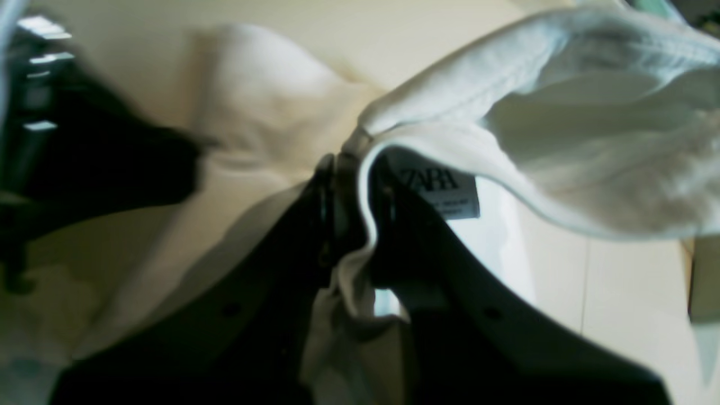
Q: Say how far the surface at (151, 37) is from the surface at (440, 240). (Unit: millimetres) A rough figure will do. Number only.
A: 254
Q: Say how far the surface at (27, 306) is from the surface at (309, 63). (Unit: millimetres) A rough figure will do. Number only.
A: 232
Q: Say how far the surface at (114, 261) is from the surface at (454, 134). (Unit: millimetres) A rough figure will do. Number only.
A: 188
